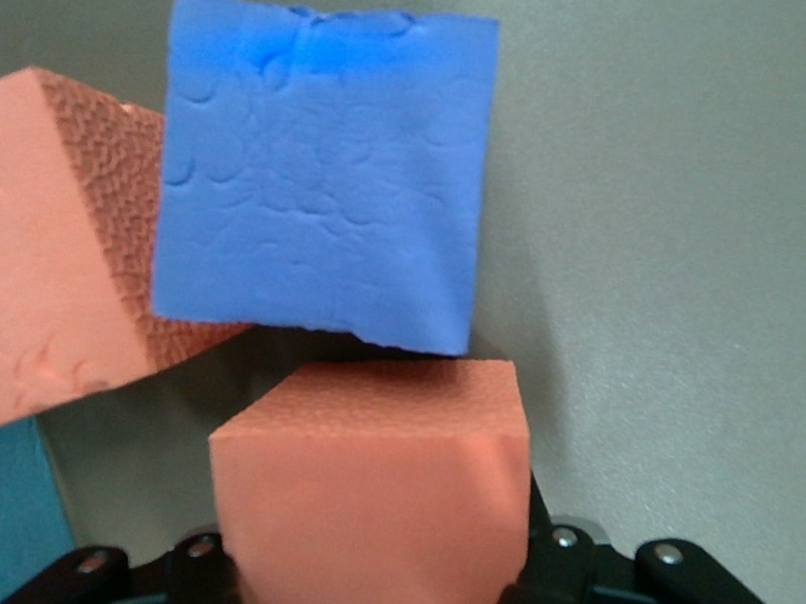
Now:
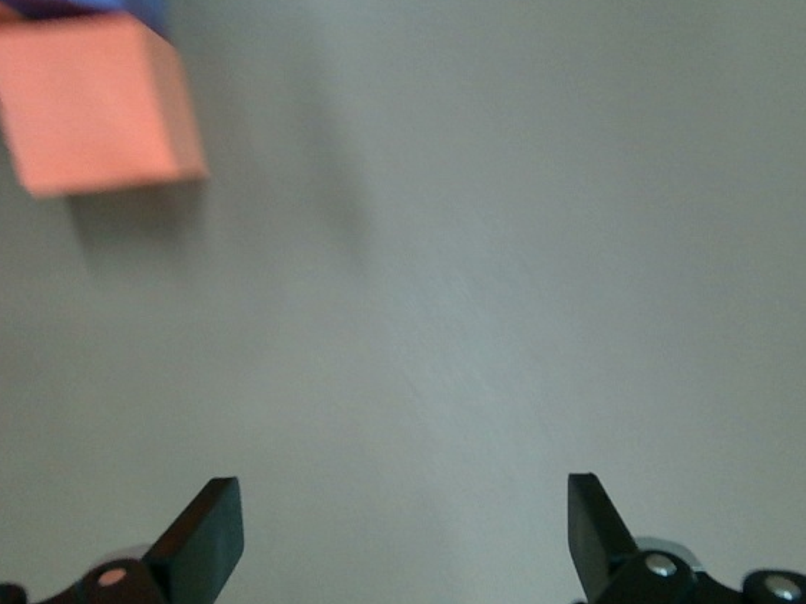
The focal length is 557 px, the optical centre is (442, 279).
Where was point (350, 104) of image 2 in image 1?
[798, 401]
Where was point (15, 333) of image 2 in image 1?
out of view
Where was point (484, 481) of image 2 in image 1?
out of view
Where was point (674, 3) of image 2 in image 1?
out of view
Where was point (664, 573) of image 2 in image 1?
on the gripper
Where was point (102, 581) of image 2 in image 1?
on the gripper
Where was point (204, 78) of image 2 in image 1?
[540, 369]
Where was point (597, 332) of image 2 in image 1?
out of view
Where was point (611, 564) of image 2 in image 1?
on the gripper
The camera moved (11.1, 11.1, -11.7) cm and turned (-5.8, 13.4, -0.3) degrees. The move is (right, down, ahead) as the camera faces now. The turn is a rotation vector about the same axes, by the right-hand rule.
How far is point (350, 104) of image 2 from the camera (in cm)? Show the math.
In image 1: (798, 401)
Lens distortion: small
With the camera's turn undone = (798, 401) rotated by (5.8, -13.4, 0.3) degrees = (631, 334)
Shift in x = 631 − 350 = 281 px
Pixels from centre = 631 − 442 = 189 px
Depth = (focal length × move right − pixels from centre × move ahead) / shift = (557 × 11.1 − 189 × (-11.7)) / 281 = (6182.7 − (-2211.3)) / 281 = 8394 / 281 = 29.9 cm
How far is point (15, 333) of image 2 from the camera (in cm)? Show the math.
In image 1: out of view, so can't triangulate
Estimated depth ≈ 28.7 cm
